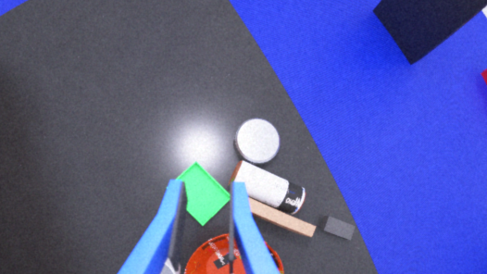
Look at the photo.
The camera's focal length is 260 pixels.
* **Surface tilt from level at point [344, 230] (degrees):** 1 degree
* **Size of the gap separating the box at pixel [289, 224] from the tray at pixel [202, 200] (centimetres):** 1.7cm
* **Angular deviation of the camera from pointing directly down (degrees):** 18 degrees
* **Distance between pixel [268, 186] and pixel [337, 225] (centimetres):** 17.4cm
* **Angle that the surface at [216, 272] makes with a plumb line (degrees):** 90 degrees
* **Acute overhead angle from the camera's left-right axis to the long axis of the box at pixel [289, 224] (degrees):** 24 degrees
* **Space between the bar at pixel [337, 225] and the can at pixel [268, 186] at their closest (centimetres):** 7.2cm
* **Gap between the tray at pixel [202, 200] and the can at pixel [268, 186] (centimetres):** 1.0cm
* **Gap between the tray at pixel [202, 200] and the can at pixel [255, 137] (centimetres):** 6.4cm
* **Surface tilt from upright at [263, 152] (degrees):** 90 degrees
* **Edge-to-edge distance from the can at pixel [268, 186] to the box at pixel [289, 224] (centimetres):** 0.6cm
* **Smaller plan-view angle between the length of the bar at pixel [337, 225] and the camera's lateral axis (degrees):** 23 degrees
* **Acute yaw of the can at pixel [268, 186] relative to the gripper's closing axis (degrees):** 23 degrees
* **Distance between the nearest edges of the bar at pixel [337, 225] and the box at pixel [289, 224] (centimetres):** 4.1cm
